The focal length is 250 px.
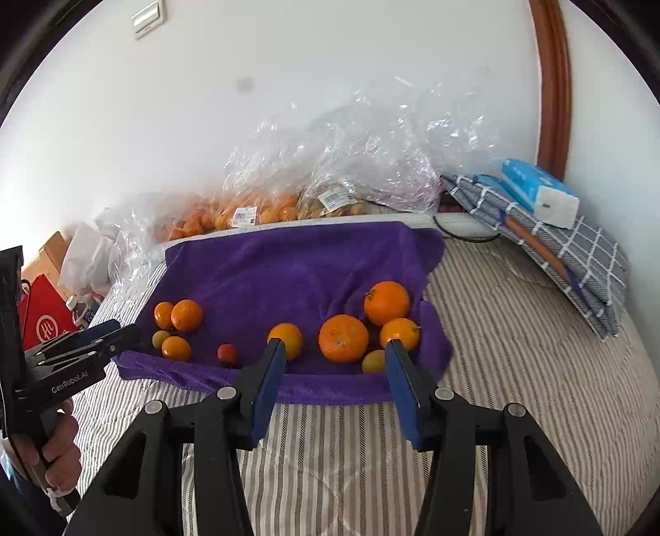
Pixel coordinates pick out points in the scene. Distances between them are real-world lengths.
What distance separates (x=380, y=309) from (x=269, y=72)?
43.0 cm

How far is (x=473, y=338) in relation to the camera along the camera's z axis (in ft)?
0.712

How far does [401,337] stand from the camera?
19.3cm

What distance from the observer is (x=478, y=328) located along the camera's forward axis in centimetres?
22.2

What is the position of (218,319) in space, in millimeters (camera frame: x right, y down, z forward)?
(-135, 46, 274)

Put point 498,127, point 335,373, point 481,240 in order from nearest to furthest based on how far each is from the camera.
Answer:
point 335,373 < point 481,240 < point 498,127

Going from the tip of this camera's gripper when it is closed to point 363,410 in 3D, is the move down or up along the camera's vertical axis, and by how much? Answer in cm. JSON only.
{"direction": "down", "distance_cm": 6.9}

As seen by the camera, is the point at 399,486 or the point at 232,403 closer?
the point at 232,403

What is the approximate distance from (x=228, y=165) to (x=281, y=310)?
1.039ft

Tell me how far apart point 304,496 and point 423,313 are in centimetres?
17.9

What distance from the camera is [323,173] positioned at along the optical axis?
1.225ft

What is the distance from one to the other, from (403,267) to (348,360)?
12.1cm

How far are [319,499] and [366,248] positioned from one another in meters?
0.272

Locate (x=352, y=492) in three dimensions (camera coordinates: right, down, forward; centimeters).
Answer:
(1.3, 15.5, 13.8)

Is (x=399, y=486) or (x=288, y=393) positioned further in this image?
(x=288, y=393)

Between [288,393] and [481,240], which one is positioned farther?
[481,240]

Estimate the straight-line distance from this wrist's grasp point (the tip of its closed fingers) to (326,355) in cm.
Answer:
8.1

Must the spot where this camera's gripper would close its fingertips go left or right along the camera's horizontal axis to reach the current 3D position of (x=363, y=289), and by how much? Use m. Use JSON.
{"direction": "right", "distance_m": 0.030}

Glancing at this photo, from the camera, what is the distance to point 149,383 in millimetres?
221

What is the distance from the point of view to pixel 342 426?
7.06 inches

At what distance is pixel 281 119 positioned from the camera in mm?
372

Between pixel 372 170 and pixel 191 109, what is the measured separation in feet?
1.230

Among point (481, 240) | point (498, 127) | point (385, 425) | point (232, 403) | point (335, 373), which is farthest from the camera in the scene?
point (498, 127)

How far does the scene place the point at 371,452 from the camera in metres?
0.160

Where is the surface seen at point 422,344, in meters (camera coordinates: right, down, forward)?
(0.070, 0.051, 0.191)

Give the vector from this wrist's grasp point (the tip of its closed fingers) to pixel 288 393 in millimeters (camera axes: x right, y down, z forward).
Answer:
(-38, 53, 57)

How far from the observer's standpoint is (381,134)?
0.327m
